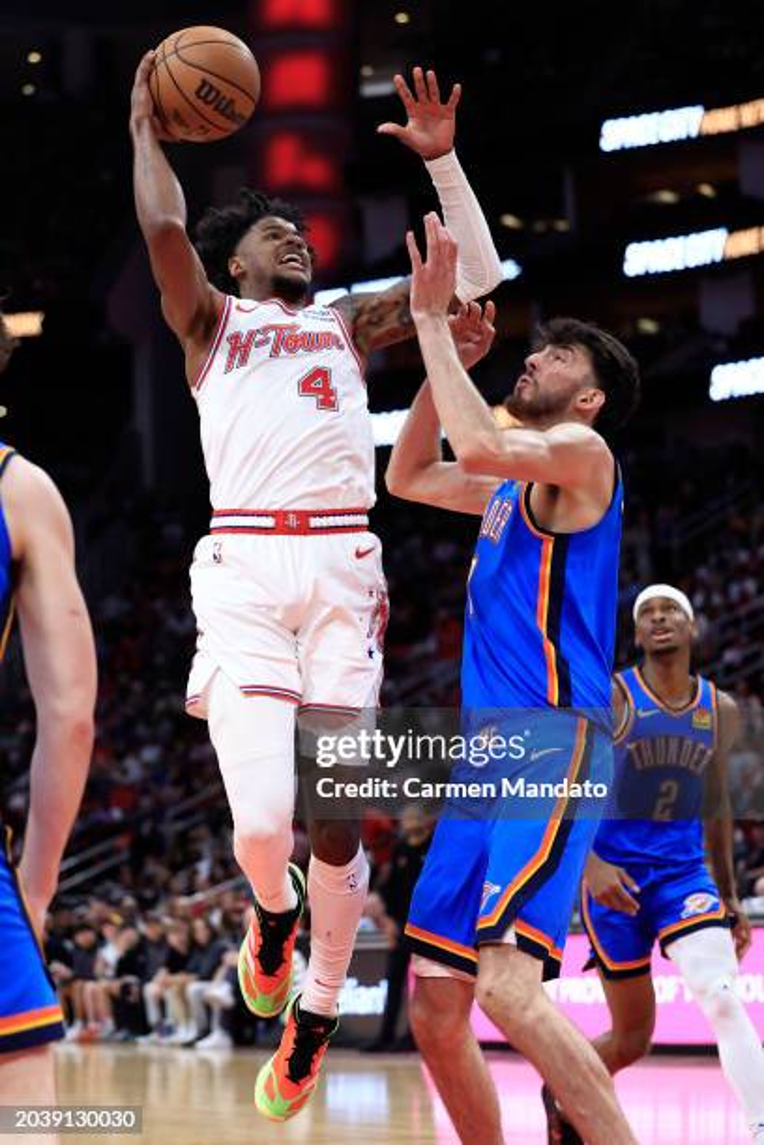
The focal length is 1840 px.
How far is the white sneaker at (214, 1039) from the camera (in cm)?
1726.6
